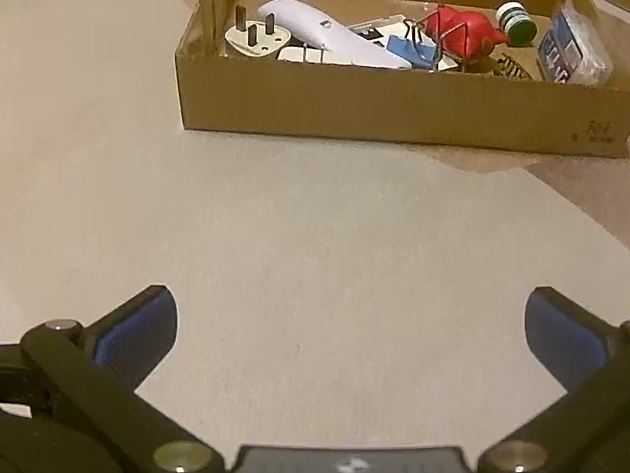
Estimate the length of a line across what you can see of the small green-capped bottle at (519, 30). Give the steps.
True size ~ 4.6 cm
Edge pixels: (506, 3), (528, 46)
Size in the image = sqrt((528 - 506)**2 + (46 - 3)**2) = 48 px
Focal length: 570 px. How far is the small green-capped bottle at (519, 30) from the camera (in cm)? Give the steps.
Distance = focal length * true size / size in the image = 570 * 4.6 / 48 = 54.6 cm
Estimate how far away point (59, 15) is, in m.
0.50
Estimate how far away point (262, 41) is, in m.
0.45
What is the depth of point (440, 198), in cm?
37.7
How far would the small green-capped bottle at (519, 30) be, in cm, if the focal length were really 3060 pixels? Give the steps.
Distance = focal length * true size / size in the image = 3060 * 4.6 / 48 = 293.2 cm
